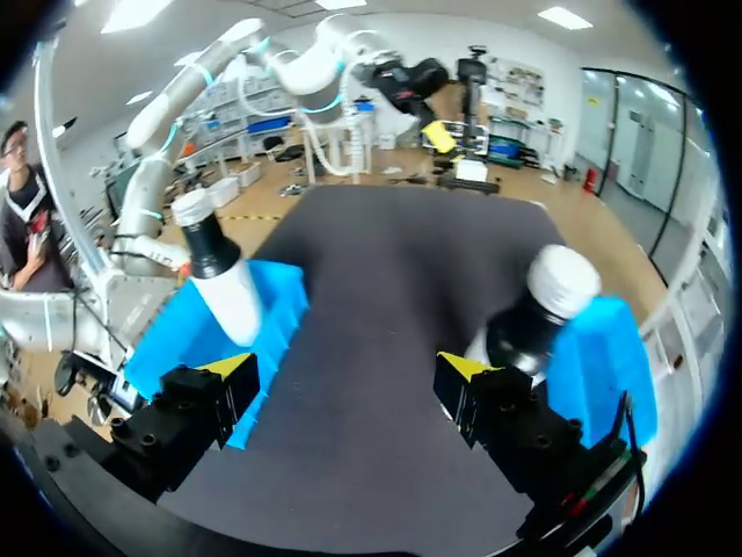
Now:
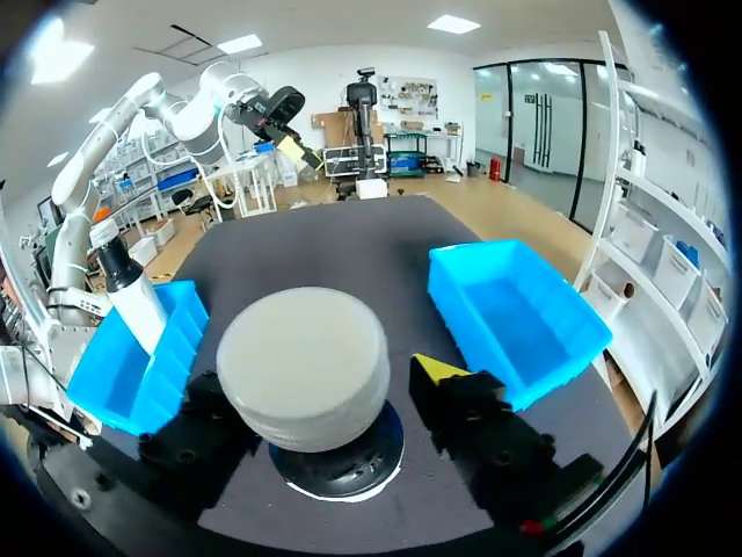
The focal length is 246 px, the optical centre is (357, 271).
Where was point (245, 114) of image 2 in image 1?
[378, 78]
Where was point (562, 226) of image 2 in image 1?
[641, 262]
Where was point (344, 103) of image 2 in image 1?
[454, 77]
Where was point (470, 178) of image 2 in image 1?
[565, 181]
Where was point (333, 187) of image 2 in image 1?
[430, 159]
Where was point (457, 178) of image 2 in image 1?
[553, 178]
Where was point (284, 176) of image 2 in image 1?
[381, 138]
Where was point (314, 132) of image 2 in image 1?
hidden
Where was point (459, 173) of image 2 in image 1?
[556, 174]
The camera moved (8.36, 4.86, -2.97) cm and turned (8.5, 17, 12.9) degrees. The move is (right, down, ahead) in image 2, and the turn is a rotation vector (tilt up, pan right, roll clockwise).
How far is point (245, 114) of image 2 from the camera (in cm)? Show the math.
In image 1: (378, 78)
Lens distortion: too large to triangulate
Depth by eye ≈ 35.6 cm
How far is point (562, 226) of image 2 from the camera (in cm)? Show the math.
In image 1: (641, 262)
Lens distortion: too large to triangulate
Depth by eye ≈ 214.3 cm
